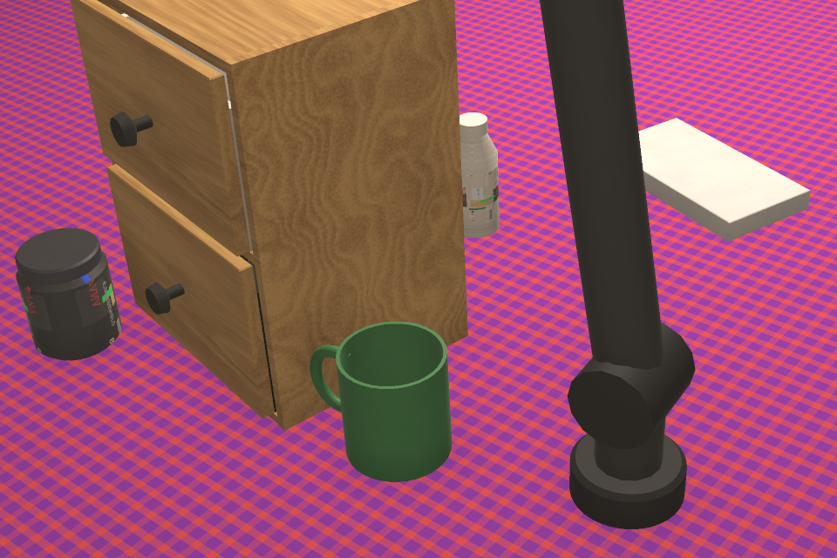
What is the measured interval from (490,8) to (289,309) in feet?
2.987

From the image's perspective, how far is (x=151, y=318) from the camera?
3.924ft

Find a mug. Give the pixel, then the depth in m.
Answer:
(391, 416), 0.955 m

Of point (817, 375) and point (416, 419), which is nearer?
point (416, 419)

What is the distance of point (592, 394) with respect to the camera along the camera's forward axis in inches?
34.94

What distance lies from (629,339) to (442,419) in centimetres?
18.6

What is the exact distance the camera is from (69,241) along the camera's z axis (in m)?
1.130

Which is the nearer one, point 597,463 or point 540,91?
point 597,463

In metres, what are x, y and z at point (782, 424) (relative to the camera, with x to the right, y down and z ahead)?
(0.292, 0.117, 1.024)

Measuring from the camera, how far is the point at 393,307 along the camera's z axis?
1.070m

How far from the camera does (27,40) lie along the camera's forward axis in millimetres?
1781

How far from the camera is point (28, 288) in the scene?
3.628 feet

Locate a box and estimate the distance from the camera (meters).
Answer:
[715,181], 1.307 meters

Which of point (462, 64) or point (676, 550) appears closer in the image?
point (676, 550)

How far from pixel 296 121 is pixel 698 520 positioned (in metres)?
0.416

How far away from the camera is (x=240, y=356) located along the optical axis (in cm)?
103.4

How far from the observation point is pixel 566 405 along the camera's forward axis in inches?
41.63

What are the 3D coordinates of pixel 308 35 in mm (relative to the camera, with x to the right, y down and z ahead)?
(-78, -173, 906)

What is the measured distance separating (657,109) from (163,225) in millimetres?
679
